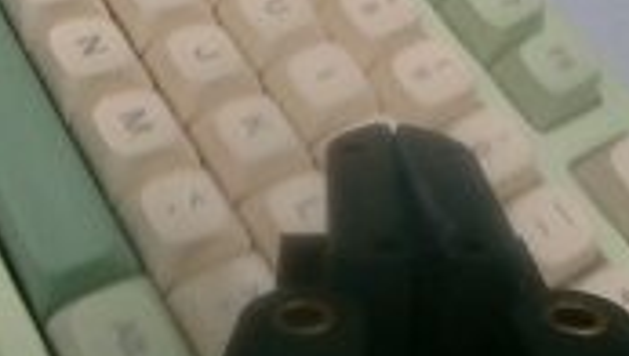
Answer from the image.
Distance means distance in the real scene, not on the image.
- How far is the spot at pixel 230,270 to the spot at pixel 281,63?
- ~47mm
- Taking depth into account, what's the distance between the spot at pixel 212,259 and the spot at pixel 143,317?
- 15mm
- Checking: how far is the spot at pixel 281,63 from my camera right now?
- The depth is 155mm.
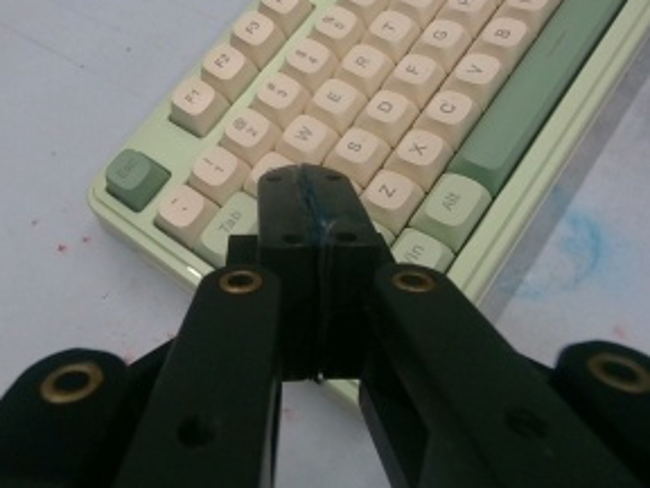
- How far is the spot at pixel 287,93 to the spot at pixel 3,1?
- ~250mm
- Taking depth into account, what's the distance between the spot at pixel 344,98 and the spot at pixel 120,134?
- 119mm
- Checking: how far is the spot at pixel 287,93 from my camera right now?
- The depth is 181mm.
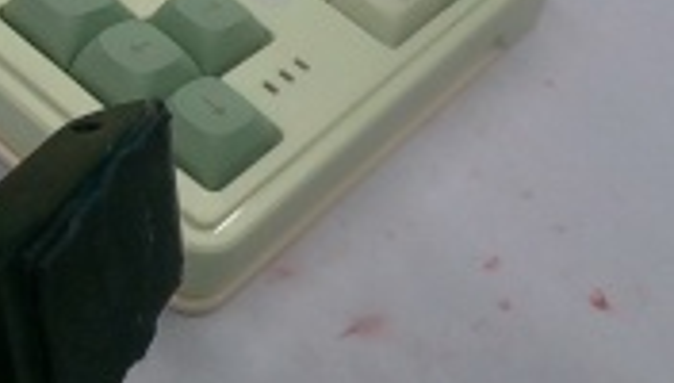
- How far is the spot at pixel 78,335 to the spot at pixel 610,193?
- ~169mm
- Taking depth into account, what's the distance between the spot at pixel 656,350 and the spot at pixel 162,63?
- 126mm
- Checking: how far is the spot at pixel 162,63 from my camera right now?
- The depth is 158mm.
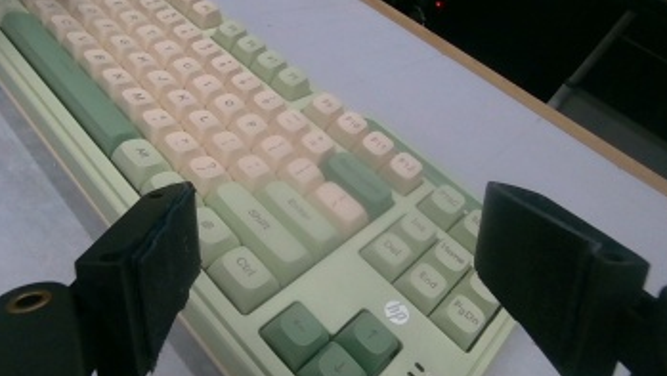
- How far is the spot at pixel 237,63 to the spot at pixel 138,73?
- ~60mm
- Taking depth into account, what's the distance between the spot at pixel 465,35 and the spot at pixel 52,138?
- 1852mm
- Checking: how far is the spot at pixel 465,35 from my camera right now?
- The depth is 1791mm.
